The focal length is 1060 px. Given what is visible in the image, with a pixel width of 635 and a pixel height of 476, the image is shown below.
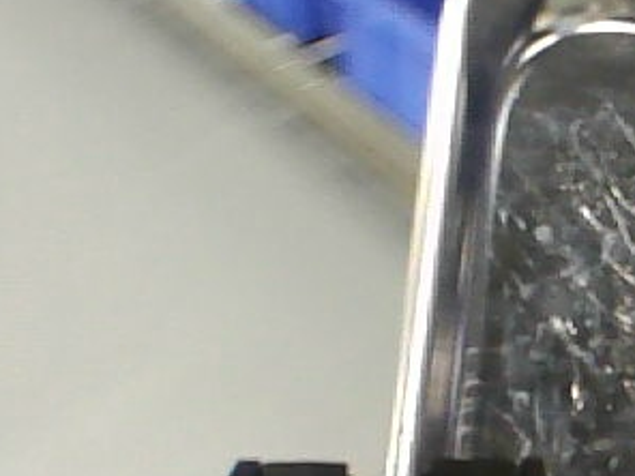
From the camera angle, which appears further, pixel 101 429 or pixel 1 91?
pixel 1 91

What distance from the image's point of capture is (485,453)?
18.1cm

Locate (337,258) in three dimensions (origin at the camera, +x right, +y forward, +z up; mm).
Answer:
(30, 1528, -29)

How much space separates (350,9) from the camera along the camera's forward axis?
1147 mm

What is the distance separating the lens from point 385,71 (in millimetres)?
1160

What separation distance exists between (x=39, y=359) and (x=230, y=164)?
43.6 centimetres

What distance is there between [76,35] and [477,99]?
1.946m

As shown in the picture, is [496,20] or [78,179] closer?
[496,20]

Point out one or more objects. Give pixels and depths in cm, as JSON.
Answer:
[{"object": "grey floor", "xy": [31, 286], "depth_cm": 157.3}]

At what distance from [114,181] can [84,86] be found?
1.079 feet

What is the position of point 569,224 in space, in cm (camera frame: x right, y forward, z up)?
(4.7, 19.7, 0.3)

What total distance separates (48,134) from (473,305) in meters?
1.666

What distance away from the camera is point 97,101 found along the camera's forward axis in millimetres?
1885

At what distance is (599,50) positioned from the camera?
0.693ft

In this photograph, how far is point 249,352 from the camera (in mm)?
1453

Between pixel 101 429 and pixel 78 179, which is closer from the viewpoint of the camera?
pixel 101 429

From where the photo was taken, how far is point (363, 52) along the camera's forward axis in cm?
117.7

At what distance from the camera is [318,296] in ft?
4.802
